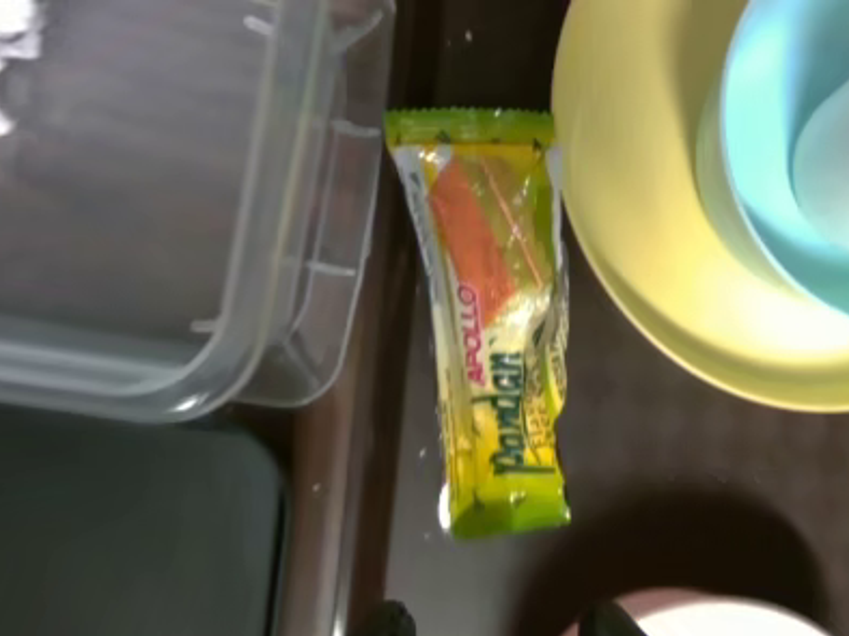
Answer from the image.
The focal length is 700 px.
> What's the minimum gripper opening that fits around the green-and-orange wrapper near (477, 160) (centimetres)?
Something like 4.2 centimetres.
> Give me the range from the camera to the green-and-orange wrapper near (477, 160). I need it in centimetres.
About 21.3 centimetres.
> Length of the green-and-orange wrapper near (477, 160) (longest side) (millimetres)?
I make the green-and-orange wrapper near (477, 160) about 132 millimetres.
